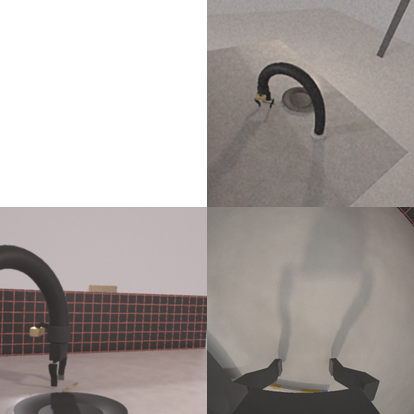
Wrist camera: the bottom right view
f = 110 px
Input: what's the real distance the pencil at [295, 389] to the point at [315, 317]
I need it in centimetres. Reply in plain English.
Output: A straight line from the pencil at [295, 389] to the point at [315, 317] would be 11 cm long.
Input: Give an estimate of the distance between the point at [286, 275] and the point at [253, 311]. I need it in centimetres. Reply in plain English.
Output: The Euclidean distance from the point at [286, 275] to the point at [253, 311] measures 7 cm.
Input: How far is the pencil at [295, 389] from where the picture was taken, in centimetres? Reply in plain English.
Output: The camera sees the pencil at [295, 389] at a depth of 13 cm.
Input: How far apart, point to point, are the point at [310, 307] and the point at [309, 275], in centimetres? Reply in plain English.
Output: The vector from the point at [310, 307] to the point at [309, 275] has a length of 4 cm.
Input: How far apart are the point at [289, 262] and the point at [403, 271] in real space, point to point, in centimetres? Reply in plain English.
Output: From the point at [289, 262] to the point at [403, 271] it is 20 cm.
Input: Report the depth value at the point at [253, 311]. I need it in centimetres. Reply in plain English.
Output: Along the camera's viewing axis, the point at [253, 311] is 14 cm out.
